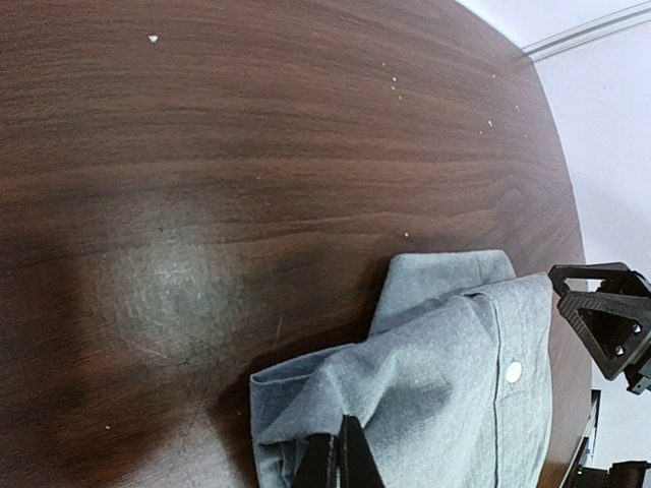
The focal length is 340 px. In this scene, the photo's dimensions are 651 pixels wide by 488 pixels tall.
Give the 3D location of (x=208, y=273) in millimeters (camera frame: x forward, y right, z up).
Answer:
(114, -44, -7)

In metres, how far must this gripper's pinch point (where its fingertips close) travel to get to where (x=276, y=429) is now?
0.02

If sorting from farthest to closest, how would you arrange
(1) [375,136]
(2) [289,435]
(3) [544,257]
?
(3) [544,257] → (1) [375,136] → (2) [289,435]

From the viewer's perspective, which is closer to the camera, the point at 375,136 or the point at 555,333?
the point at 375,136

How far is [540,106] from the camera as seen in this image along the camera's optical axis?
43.2 cm

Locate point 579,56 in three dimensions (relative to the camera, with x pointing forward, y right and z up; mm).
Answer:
(445, 452, 365)

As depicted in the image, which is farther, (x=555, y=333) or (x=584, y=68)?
(x=584, y=68)

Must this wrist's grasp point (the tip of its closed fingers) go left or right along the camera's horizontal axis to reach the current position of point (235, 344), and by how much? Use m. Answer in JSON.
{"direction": "left", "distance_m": 0.037}

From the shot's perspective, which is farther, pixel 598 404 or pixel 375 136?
pixel 598 404

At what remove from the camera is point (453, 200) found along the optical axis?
21.6 centimetres

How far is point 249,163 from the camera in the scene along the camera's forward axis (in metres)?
0.13

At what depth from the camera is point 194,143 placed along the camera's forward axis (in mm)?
115

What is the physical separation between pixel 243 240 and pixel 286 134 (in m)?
0.05

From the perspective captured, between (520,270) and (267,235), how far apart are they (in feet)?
0.81

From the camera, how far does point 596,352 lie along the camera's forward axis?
190 millimetres

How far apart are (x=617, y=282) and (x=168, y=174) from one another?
31.8cm

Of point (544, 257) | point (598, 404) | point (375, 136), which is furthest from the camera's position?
point (598, 404)

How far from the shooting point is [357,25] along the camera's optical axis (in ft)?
0.59

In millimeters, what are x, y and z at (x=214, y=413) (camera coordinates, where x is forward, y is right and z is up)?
(109, -43, -57)

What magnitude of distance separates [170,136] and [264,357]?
0.293 ft

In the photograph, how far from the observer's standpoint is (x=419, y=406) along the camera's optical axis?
0.419ft

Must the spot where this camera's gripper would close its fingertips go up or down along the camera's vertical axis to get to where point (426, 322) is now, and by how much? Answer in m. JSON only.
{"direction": "up", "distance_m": 0.024}

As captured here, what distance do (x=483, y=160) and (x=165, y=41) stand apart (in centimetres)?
24.1

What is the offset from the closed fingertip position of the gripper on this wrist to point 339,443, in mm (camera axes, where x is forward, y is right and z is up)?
(-14, 0, 4)

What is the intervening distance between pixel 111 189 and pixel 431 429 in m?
0.15

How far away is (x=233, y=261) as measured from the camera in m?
0.12

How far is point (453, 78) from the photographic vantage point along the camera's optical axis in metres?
0.25
